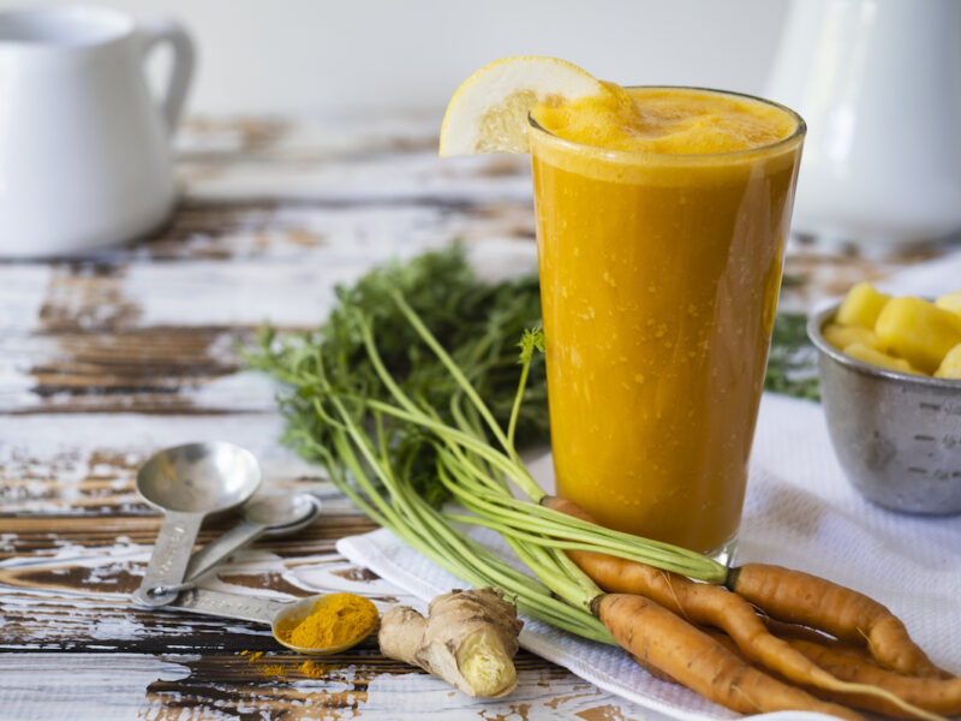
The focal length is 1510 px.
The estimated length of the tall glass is 133 mm.
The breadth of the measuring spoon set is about 67 mm.
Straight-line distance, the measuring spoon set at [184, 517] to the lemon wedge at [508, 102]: 172 mm.
